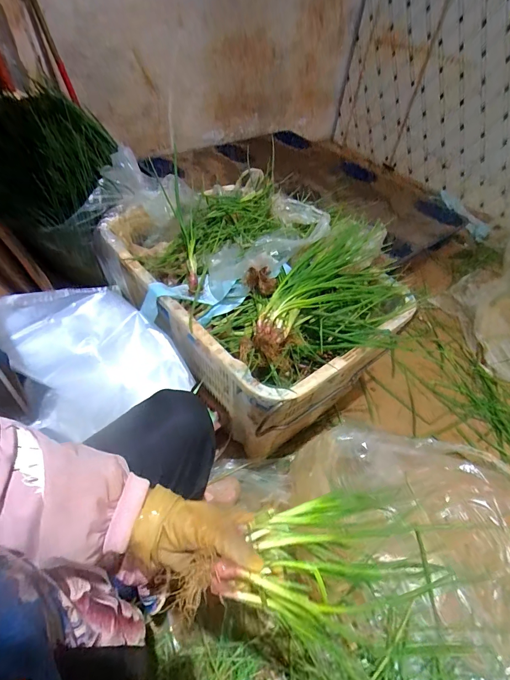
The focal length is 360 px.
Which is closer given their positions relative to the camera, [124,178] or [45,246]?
[124,178]

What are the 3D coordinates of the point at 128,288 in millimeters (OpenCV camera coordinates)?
(-334, -136, 941)

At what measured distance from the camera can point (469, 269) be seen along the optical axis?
4.795 feet

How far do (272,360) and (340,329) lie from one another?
0.546 feet

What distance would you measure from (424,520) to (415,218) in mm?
1320

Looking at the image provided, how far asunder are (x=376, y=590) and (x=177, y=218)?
0.93m

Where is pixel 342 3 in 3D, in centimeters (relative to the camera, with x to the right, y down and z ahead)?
(39.9, -153.8, 162.8)

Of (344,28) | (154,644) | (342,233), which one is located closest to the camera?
(154,644)

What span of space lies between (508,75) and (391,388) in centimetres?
152.6

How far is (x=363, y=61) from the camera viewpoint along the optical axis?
6.043ft

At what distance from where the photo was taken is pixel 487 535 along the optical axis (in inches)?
31.14

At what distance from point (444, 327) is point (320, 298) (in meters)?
0.78

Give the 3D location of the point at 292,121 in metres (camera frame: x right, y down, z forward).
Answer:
(0.195, -1.147, 1.870)

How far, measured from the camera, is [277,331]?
25.14 inches

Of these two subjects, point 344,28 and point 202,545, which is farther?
point 344,28

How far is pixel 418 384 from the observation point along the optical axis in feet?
3.53

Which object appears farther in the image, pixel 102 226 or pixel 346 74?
pixel 346 74

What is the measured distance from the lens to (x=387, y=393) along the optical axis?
1.04 meters

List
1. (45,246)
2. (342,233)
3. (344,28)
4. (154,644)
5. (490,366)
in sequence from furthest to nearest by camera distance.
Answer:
1. (344,28)
2. (490,366)
3. (45,246)
4. (342,233)
5. (154,644)

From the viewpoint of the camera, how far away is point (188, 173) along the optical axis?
1.49 meters

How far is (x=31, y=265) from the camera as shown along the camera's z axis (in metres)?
0.91

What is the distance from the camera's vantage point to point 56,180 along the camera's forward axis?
848 mm

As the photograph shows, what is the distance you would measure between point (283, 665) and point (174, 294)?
0.69 meters
